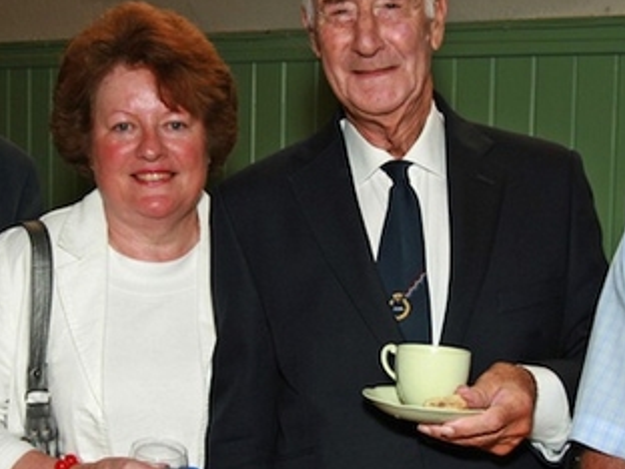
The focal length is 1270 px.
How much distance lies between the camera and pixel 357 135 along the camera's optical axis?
7.52ft

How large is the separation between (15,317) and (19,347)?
0.05m

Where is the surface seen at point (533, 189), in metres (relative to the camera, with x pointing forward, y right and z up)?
(2.24, 0.39, 0.08)

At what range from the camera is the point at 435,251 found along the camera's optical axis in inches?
86.7

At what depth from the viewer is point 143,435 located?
7.23 ft

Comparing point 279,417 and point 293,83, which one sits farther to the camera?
point 293,83

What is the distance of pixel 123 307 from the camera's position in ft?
7.39

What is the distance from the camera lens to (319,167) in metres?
2.26

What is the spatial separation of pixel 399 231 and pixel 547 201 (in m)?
0.28

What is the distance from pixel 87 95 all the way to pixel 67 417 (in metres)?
0.58

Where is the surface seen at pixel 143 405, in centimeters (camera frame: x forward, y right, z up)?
(221, -29, -30)

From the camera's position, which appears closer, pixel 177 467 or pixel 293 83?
pixel 177 467

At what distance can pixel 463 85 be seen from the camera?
13.1 ft

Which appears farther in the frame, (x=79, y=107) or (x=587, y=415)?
(x=79, y=107)

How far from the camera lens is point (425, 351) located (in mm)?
1922

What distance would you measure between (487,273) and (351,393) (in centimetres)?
31

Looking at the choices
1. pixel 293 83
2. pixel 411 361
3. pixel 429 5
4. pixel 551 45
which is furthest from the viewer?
pixel 293 83

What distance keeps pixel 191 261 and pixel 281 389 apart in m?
0.30

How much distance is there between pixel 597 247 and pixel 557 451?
1.27 feet

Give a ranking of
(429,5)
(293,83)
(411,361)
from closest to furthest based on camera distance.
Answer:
(411,361) < (429,5) < (293,83)

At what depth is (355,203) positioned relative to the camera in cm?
220

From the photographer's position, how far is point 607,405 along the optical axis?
76.3 inches

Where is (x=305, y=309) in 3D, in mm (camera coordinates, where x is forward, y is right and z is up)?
(2166, -12, -128)
